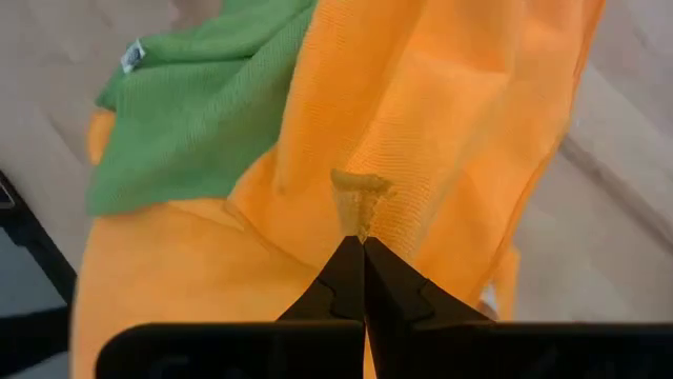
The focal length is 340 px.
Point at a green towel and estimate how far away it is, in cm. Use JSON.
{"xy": [197, 101], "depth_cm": 22.9}
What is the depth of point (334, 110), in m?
0.18
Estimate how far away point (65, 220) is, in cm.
26.7
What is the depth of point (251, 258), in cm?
23.8
